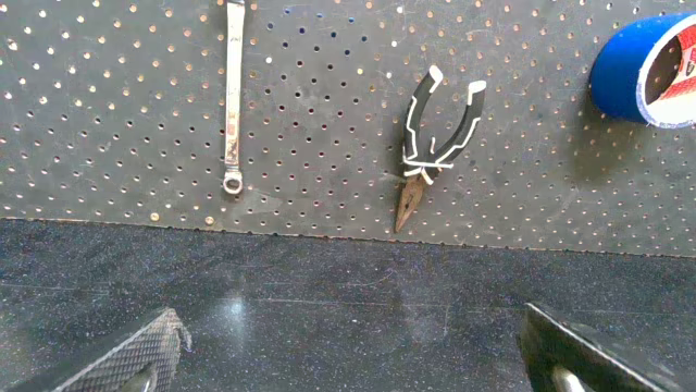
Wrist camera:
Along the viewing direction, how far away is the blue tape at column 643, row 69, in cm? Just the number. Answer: 27.8
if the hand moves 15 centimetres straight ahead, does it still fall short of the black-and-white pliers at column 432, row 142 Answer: Yes.
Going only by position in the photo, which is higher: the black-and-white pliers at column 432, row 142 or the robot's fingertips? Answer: The black-and-white pliers at column 432, row 142.
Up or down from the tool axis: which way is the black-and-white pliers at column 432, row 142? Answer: down
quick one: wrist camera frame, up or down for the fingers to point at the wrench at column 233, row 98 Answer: up
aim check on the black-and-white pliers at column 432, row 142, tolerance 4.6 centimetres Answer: No.
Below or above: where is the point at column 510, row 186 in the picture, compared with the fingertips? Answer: Above.
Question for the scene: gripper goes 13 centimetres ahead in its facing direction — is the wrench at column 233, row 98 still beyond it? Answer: Yes.
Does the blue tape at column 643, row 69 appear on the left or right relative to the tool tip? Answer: right
